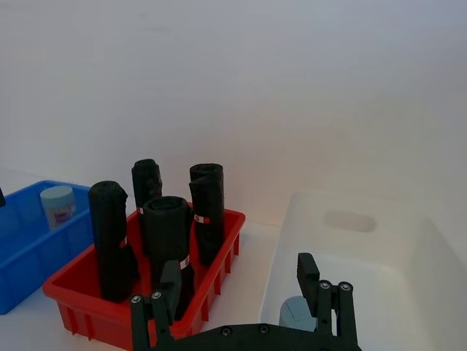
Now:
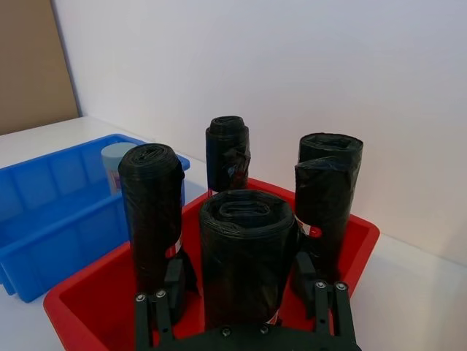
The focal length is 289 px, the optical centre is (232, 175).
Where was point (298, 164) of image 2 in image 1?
[190, 182]
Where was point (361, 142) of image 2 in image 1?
[221, 166]
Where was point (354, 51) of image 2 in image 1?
[218, 111]
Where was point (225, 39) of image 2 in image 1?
[131, 102]
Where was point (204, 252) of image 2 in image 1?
[148, 228]
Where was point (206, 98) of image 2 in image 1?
[120, 144]
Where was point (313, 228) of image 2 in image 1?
[205, 218]
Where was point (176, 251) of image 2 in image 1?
[125, 244]
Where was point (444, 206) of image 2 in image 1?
[283, 197]
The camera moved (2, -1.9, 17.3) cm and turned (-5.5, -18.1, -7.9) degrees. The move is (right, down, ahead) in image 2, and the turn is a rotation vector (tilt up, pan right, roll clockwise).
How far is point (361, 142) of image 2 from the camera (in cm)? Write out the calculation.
Match in image 1: (221, 166)
Lens distortion: small
Without the rotation = (221, 166) rotated by (5.5, 18.1, 7.9) degrees = (318, 142)
Parallax in x = 318 - 361 = -43 px
Pixels from centre = 318 - 232 = 86 px
Depth = (focal length · move right - pixels from centre · move ahead) / parallax = (289 · 2 - 86 · 17.3) / (-43) = (578 - 1487.8) / (-43) = -909.8 / (-43) = 21.2 cm
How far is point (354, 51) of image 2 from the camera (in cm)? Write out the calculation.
Match in image 1: (218, 111)
Lens distortion: small
Without the rotation = (218, 111) rotated by (5.5, 18.1, 7.9) degrees = (324, 83)
Parallax in y = 83 - 51 = 32 px
Pixels from centre = 83 - 175 = -92 px
Depth = (focal length · move down - pixels from centre · move ahead) / parallax = (289 · (-1.9) - (-92) · 17.3) / 32 = (-549.1 - (-1591.6)) / 32 = 1042.5 / 32 = 32.6 cm
